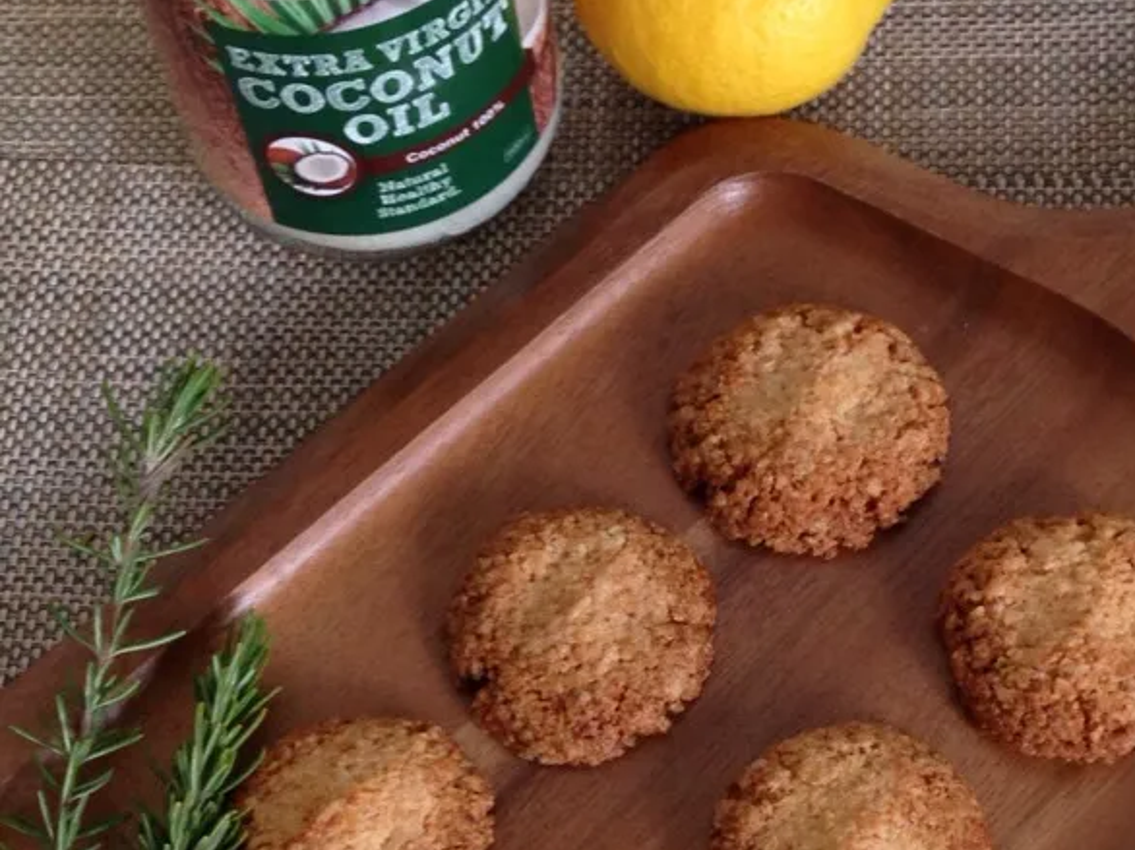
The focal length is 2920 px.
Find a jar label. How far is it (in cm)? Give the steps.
Position in the image: (368, 84)
Opposite edges: (183, 115), (554, 57)
Size in the image = √((554 − 183)² + (115 − 57)²) = 376 px
Actual size ≈ 8.5 cm
Depth = focal length × actual size ÷ size in the image = 2920 × 8.5 ÷ 376 = 66.0 cm
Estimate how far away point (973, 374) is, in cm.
68.7
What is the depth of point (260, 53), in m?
0.633
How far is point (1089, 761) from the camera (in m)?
0.644
